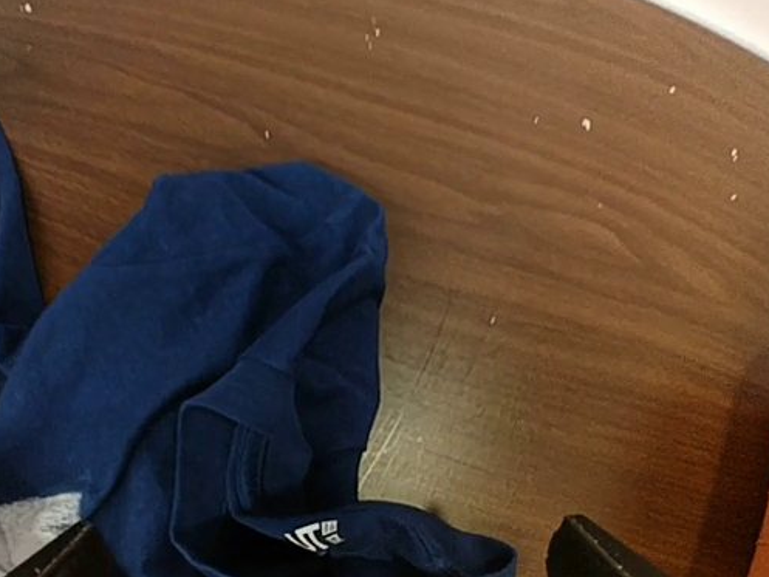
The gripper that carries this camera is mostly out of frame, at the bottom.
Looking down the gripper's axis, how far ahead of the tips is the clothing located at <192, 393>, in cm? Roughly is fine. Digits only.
9
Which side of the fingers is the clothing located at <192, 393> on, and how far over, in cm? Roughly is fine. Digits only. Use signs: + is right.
-5
